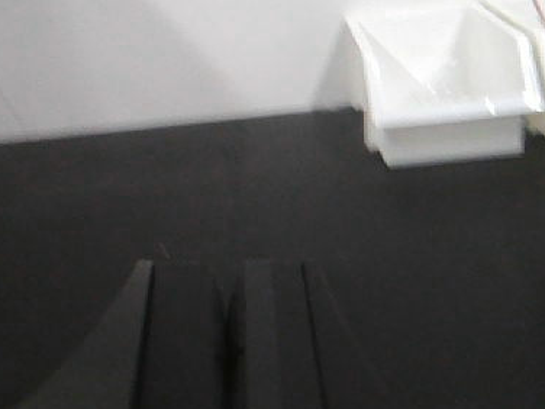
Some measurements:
Say which is nearer to the lens: the surface at column 231, row 224 or the surface at column 84, row 74.
the surface at column 231, row 224
How distant is the surface at column 254, row 65 from the surface at column 183, row 218?
0.294 meters
Which is farther out, the surface at column 254, row 65 or the surface at column 358, row 235?
the surface at column 254, row 65
Range to the surface at column 183, row 218?
0.668 meters
Between the surface at column 500, row 335 and the surface at column 428, row 228, which is nearer the lens?
the surface at column 500, row 335
What is the direct line distance between the surface at column 358, row 235 and the surface at column 84, row 74?
0.465 meters
